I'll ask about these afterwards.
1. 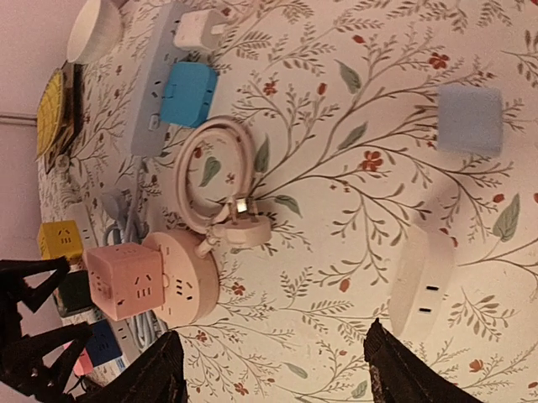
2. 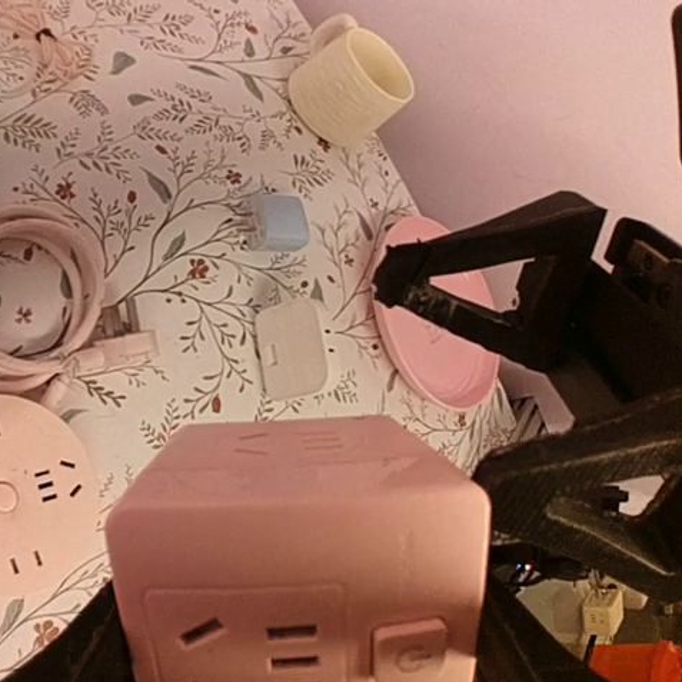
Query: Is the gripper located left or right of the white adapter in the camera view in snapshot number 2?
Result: right
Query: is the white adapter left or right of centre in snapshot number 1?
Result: right
